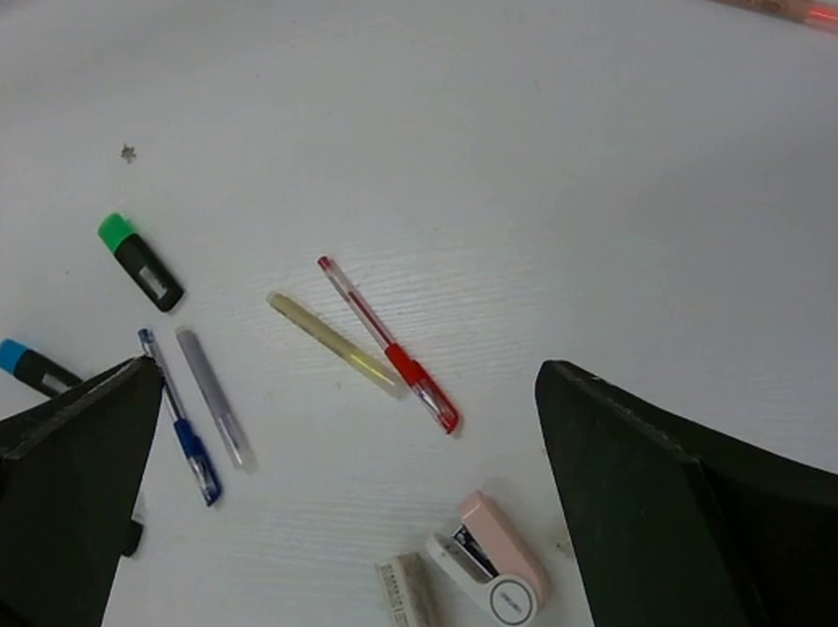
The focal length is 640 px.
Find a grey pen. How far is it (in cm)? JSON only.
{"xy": [226, 420], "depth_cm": 44.0}
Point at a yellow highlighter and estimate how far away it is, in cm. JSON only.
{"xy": [287, 307], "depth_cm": 43.8}
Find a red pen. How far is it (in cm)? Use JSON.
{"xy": [412, 375], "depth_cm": 38.6}
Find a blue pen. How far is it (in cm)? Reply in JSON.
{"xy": [193, 447], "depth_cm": 44.3}
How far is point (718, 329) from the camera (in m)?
0.328
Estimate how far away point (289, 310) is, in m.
0.437
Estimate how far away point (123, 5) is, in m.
0.627
